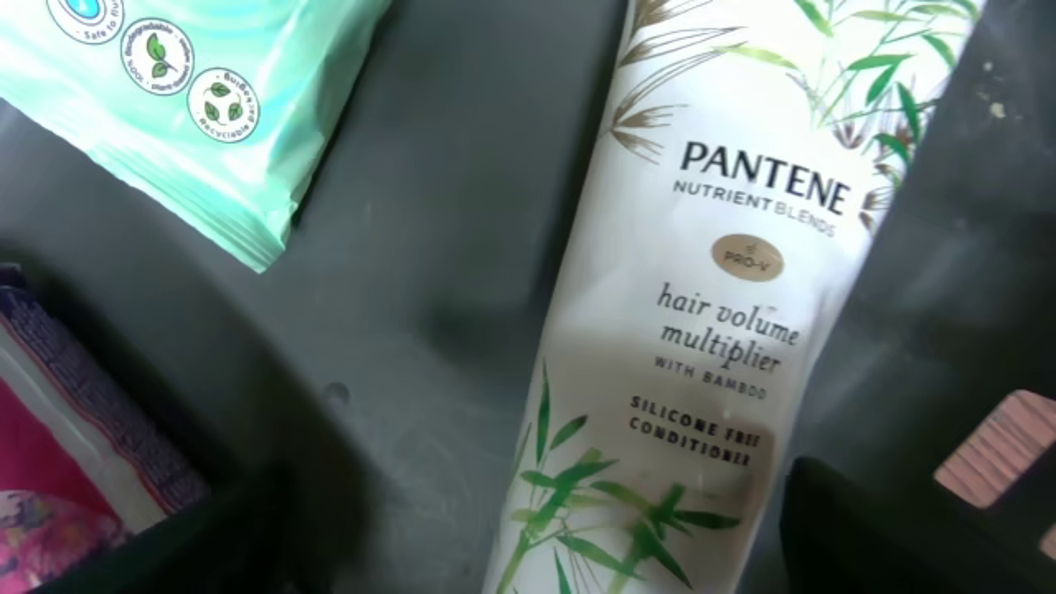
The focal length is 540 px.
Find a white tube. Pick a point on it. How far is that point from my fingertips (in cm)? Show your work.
Where the fingertips would meet: at (525, 488), depth ≈ 9.5 cm
White tube: at (776, 93), depth ≈ 10.2 cm
Forward = object depth − fingertip depth = 10.2 − 9.5 = 0.7 cm
Right of the fingertips ≈ 4.8 cm
Down from the fingertips ≈ -7.3 cm
Total distance = √(forward² + right² + down²) = √(0.7² + 4.8² + (-7.3)²) = 8.8 cm
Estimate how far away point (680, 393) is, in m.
0.097
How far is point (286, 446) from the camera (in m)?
0.140
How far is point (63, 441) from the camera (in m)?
0.110
